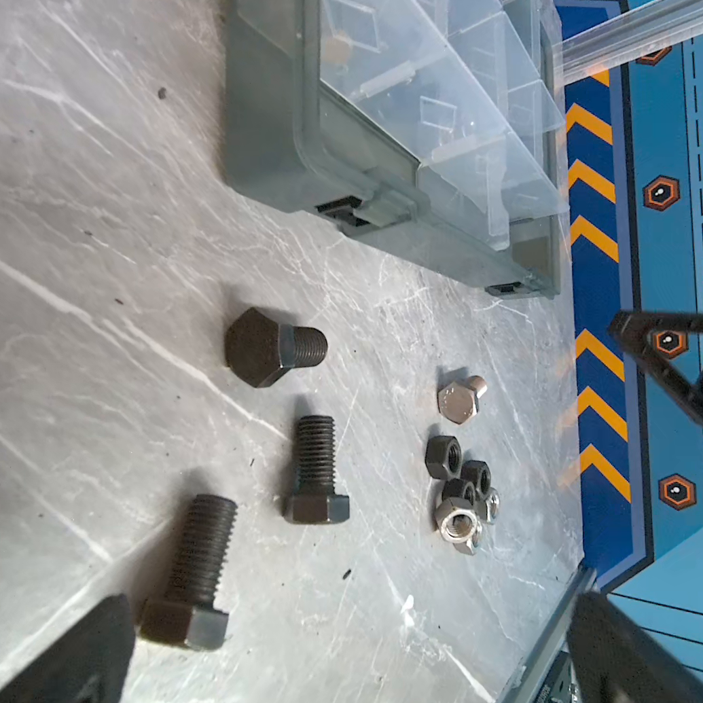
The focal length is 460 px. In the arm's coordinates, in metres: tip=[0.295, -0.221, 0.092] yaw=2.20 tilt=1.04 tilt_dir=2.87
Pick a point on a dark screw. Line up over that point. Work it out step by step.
Dark screw: pixel (182, 621)
Where the gripper would land: (143, 553)
Offset right in the picture ~ 0.000 m
Offset up in the picture ~ -0.014 m
Picture right, in the arm's axes = (cos(yaw), sin(yaw)) = (cos(2.20), sin(2.20)) = (-0.589, 0.808)
Picture up, in the arm's axes = (-sin(yaw), cos(yaw)) = (-0.808, -0.589)
Move = offset right * picture right + offset up * picture up = 0.000 * (-0.589, 0.808) + (-0.014) * (-0.808, -0.589) = (0.011, 0.008) m
Goal = tip + move = (0.295, -0.221) + (0.011, 0.008) = (0.306, -0.213) m
Length of the move = sqrt(0.011**2 + 0.008**2) = 0.014 m
Lined up before the move (within 0.02 m)? 0.014 < 0.02, so yes
